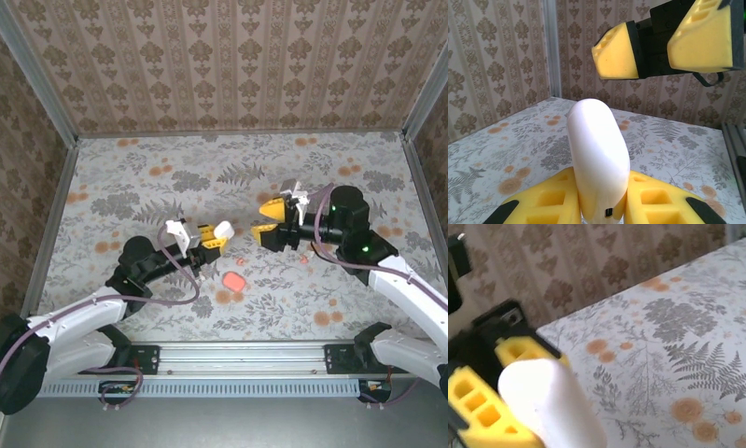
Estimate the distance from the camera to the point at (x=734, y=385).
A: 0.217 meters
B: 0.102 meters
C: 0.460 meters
C
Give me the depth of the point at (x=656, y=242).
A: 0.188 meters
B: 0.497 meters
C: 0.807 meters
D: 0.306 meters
C
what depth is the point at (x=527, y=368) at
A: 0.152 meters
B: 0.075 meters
A
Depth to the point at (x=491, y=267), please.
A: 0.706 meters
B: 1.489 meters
A
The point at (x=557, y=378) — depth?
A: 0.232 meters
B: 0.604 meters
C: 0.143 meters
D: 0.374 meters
C
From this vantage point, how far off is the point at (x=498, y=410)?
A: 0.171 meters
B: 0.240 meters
A
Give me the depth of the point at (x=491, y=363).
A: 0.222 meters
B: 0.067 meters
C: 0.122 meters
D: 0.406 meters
A
